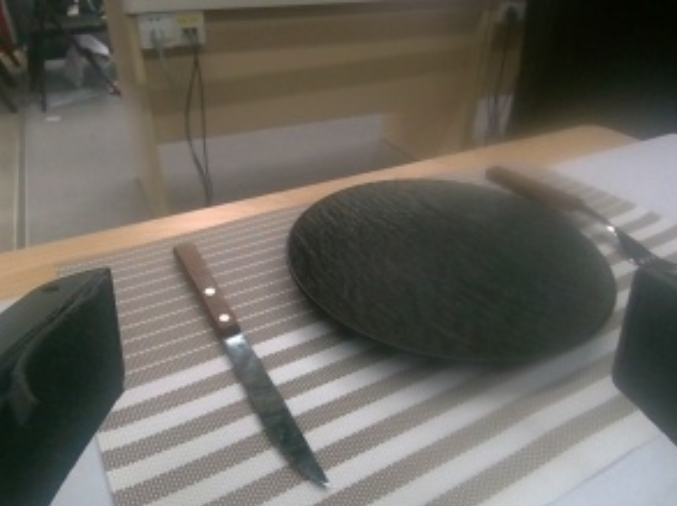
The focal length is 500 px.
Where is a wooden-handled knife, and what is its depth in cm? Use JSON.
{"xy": [250, 359], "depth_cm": 27.6}
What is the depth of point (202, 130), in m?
1.503
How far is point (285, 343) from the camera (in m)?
0.291
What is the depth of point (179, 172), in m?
1.755
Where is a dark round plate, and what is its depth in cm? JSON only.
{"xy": [449, 266], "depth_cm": 34.4}
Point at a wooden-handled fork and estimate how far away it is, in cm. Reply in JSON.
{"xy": [588, 213], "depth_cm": 41.8}
